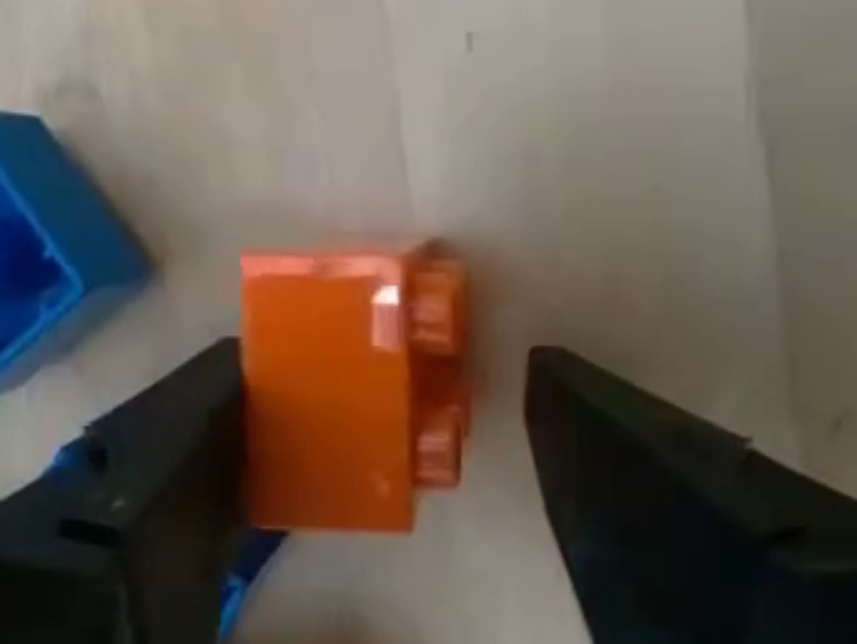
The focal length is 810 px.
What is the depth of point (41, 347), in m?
0.116
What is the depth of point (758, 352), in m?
0.106
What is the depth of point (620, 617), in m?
0.078
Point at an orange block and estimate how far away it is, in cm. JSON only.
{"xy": [334, 394], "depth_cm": 9.0}
